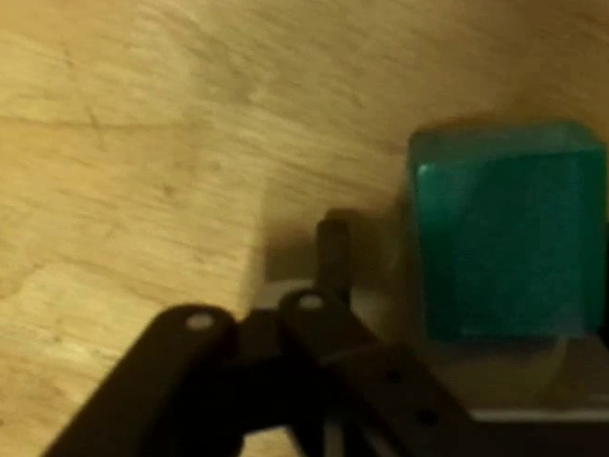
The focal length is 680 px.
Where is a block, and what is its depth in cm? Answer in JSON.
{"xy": [513, 243], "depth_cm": 13.8}
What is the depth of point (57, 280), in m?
0.179
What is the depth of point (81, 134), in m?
0.166
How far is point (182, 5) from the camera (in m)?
0.155
